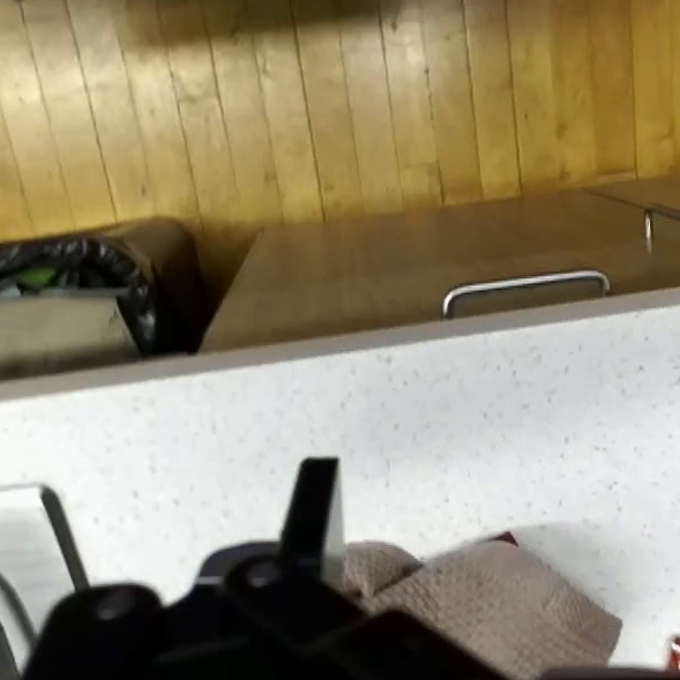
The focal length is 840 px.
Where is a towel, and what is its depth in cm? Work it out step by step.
Pixel: (482, 592)
Edges: (367, 541), (609, 656)
Apparent size = sqrt((609 - 367)^2 + (656 - 541)^2) = 268 px
Physical size: about 13.0 cm
Depth = focal length * physical size / apparent size = 840 * 13.0 / 268 = 40.7 cm
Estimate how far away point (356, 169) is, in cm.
123.4
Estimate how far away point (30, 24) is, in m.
1.144
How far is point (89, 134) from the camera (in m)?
1.193
